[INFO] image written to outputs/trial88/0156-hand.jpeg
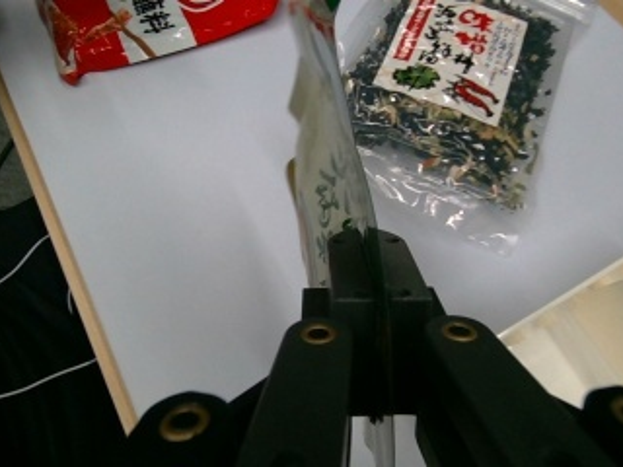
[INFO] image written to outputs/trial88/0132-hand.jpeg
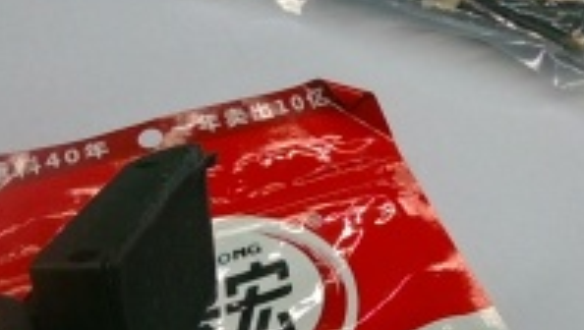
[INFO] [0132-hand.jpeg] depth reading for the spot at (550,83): 27.1 cm
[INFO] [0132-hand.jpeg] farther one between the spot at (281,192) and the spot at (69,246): the spot at (281,192)
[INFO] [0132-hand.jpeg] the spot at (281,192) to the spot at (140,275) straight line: 13.0 cm
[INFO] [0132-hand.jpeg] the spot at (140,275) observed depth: 8.1 cm
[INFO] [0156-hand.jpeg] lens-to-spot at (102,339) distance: 28.9 cm
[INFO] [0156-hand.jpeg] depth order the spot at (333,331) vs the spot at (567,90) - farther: the spot at (567,90)
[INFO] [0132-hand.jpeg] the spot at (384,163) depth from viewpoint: 21.9 cm
